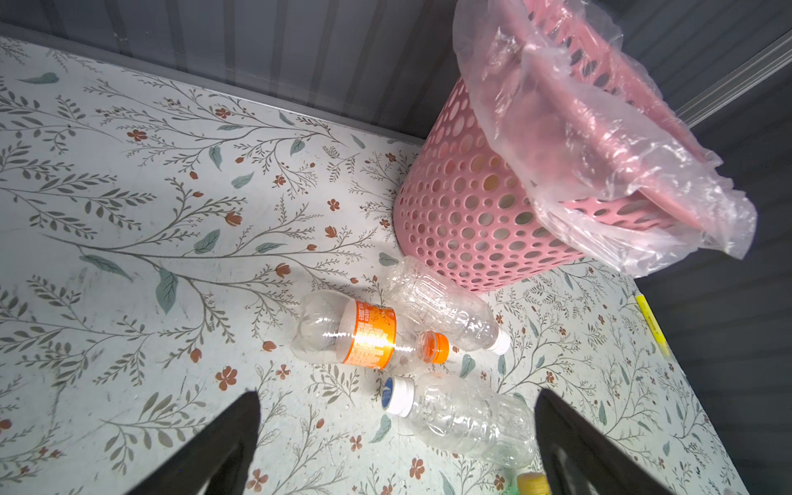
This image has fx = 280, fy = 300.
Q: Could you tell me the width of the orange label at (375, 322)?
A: I'd put it at 3.9 centimetres.
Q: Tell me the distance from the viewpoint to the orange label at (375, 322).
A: Close to 25.9 centimetres.
